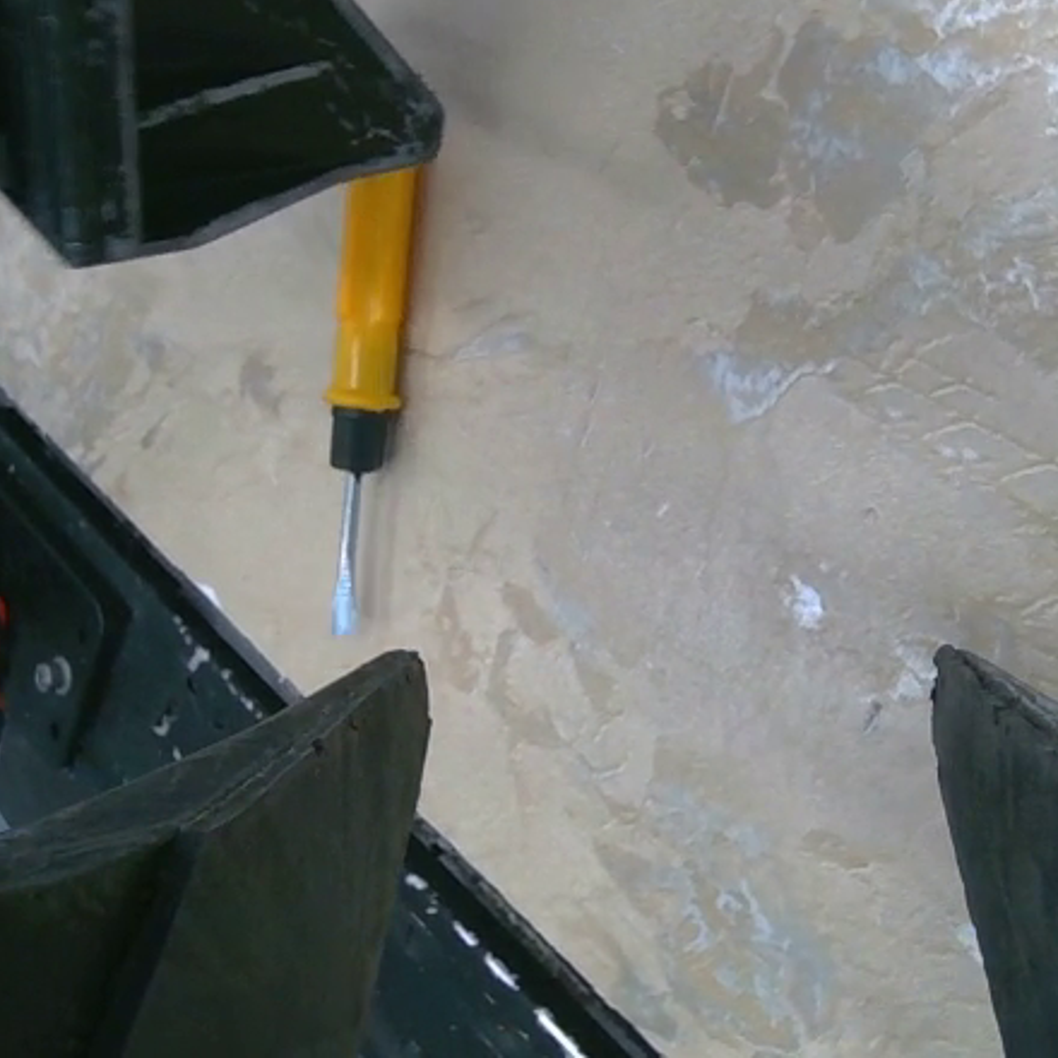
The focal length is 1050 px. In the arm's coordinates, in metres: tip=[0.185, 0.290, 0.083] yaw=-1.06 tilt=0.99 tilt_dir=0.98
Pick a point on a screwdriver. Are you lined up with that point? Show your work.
Screwdriver: at (381, 203)
Spot straight below the gripper: (868, 638)
Offset right in the picture ≈ -0.121 m
Offset up in the picture ≈ 0.102 m
Picture right, in the arm's axes = (cos(yaw), sin(yaw)) = (cos(-1.06), sin(-1.06)) = (0.489, -0.872)
Picture up, in the arm's axes = (-sin(yaw), cos(yaw)) = (0.872, 0.489)
Move = offset right × picture right + offset up × picture up = -0.121 × (0.489, -0.872) + 0.102 × (0.872, 0.489) = (0.030, 0.155) m
New position = tip + move = (0.185, 0.290) + (0.030, 0.155) = (0.215, 0.445) m
Length of the move = √(0.030² + 0.155²) = 0.158 m
Lined up (within 0.02 m)? 0.158 ≥ 0.02, so no
